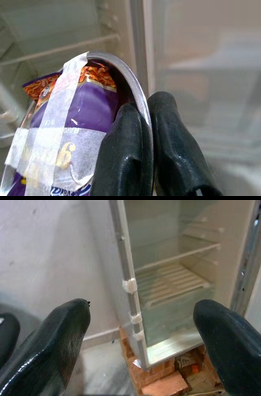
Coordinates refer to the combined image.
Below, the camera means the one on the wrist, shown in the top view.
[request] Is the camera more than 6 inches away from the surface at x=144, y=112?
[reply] No
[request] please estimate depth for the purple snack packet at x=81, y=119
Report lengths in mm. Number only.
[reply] 106
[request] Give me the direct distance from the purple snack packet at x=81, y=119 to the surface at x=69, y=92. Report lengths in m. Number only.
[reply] 0.027
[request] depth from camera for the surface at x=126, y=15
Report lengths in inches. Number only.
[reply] 18.2
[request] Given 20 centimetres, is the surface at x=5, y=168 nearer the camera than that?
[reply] Yes
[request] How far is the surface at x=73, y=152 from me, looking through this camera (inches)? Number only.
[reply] 3.9
